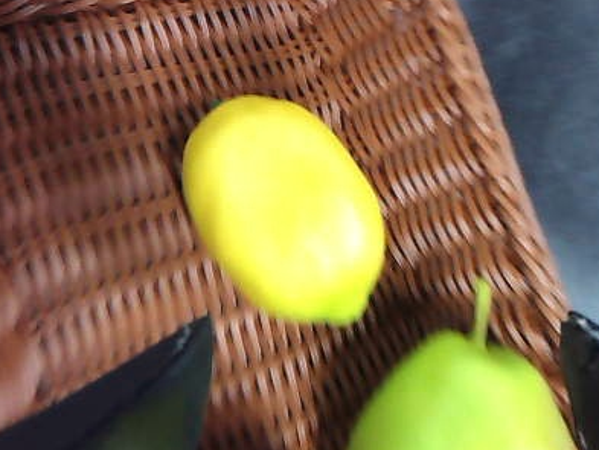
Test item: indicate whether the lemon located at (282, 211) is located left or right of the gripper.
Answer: left
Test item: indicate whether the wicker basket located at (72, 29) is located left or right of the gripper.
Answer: left
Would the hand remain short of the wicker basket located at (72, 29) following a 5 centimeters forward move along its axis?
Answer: yes
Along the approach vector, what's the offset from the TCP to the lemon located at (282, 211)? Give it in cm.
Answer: 7.6 centimeters
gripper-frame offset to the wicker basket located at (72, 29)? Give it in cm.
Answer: 10.8 centimeters to the left, 4.2 centimeters up and 12.7 centimeters forward
